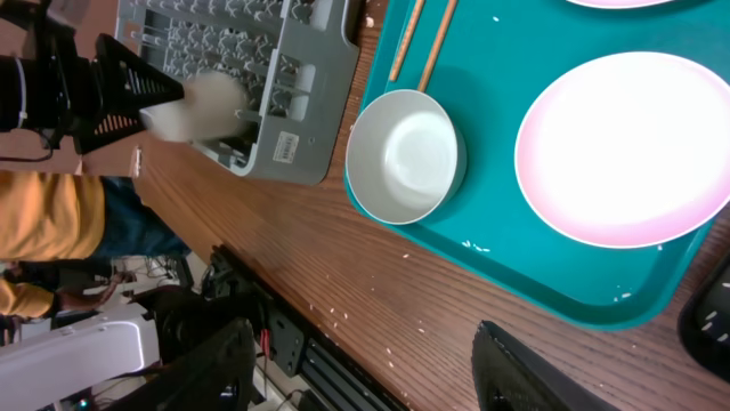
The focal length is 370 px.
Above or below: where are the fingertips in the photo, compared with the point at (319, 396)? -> above
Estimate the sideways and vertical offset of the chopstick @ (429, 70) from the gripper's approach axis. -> 63 mm right, 40 mm up
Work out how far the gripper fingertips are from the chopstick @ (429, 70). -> 317 mm
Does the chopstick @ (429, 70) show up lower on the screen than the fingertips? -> no
